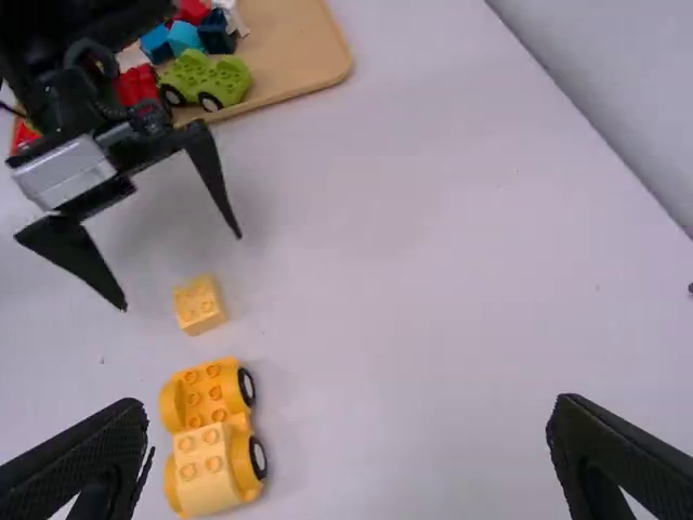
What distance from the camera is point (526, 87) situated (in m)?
0.428

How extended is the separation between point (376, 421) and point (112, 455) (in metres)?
0.234

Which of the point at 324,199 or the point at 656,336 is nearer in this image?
the point at 656,336

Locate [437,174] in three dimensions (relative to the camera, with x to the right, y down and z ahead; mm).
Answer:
(82, -82, 387)

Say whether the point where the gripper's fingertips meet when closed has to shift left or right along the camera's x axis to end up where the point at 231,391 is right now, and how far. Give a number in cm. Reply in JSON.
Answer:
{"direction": "left", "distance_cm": 7.9}

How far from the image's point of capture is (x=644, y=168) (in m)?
0.383

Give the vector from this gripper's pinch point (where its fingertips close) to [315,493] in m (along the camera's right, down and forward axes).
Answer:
(-0.022, 0.115, 0.182)

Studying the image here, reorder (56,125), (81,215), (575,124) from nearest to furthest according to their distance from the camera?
(56,125) → (81,215) → (575,124)

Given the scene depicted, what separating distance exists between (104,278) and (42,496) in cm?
26.1

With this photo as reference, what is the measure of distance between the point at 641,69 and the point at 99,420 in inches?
17.77

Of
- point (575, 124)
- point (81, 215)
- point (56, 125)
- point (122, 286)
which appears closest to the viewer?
point (56, 125)

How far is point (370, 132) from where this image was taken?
0.419 metres

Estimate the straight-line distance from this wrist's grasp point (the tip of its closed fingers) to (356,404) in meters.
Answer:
0.216

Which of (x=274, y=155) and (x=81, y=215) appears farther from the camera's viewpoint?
(x=274, y=155)

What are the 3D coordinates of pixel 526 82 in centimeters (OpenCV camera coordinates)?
(18.3, -18.6, 43.1)

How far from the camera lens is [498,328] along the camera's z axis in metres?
0.316

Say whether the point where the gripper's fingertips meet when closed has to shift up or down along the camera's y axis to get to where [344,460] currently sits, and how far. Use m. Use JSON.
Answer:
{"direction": "down", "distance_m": 0.097}

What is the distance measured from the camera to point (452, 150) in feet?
1.309

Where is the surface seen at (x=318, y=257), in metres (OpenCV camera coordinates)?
(-0.024, -0.007, 0.360)

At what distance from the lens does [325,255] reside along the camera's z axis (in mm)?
360

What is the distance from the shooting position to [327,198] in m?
0.387

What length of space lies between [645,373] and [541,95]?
27.7 cm

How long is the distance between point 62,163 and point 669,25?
427 millimetres

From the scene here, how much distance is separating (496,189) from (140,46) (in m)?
0.464

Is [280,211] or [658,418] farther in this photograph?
[280,211]

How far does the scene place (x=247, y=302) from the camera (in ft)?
1.141

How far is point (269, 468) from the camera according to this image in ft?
0.943
